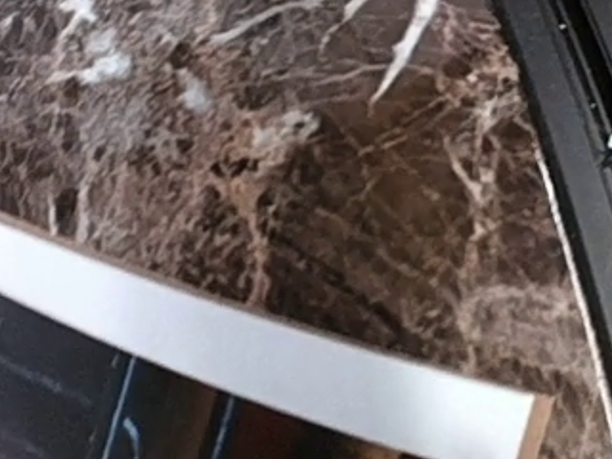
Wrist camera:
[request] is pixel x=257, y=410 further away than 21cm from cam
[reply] No.
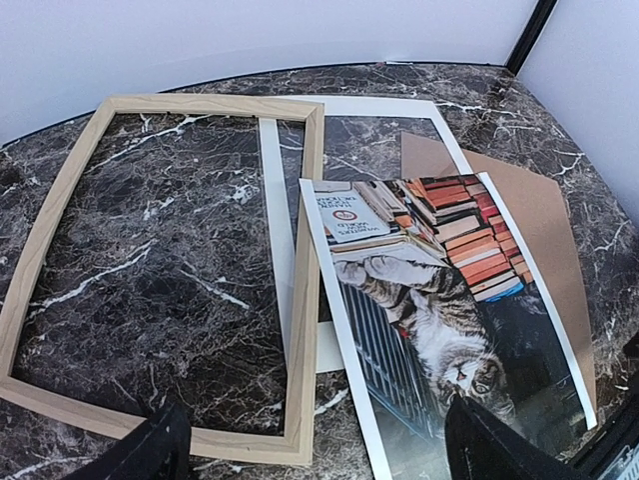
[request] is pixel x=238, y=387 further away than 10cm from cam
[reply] Yes.
